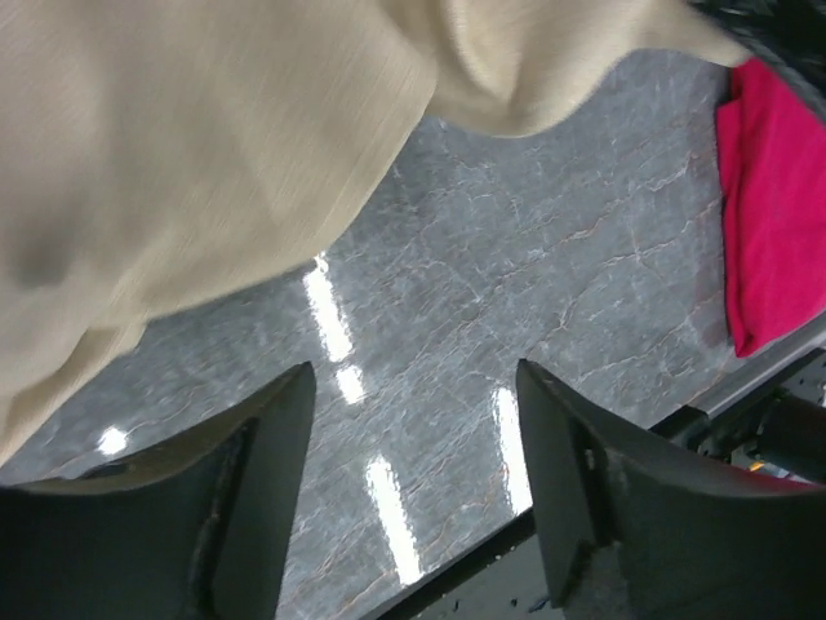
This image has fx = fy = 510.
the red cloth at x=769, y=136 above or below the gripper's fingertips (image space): Above.
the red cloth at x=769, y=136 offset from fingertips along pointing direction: 20 centimetres.
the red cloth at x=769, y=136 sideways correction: 22 centimetres to the right.
